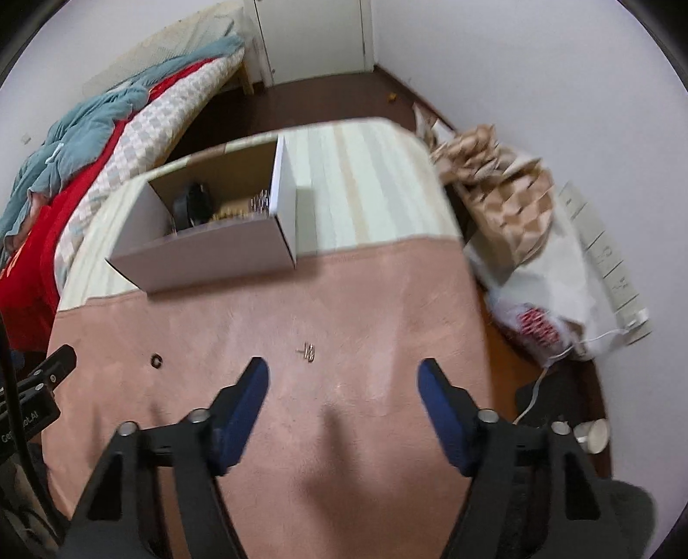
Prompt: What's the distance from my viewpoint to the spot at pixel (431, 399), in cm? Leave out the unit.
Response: 8.9

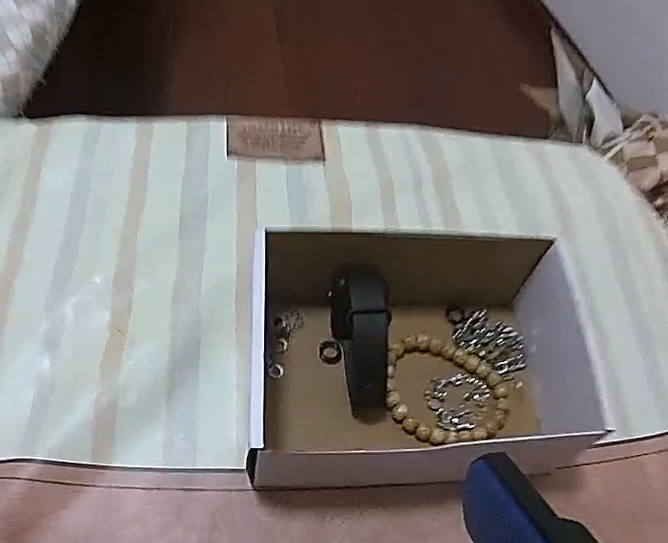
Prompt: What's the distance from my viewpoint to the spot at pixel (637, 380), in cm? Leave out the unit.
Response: 36.8

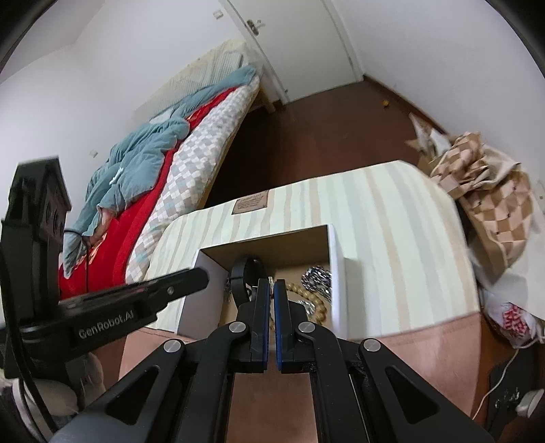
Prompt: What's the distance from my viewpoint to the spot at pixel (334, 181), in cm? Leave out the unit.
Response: 33.2

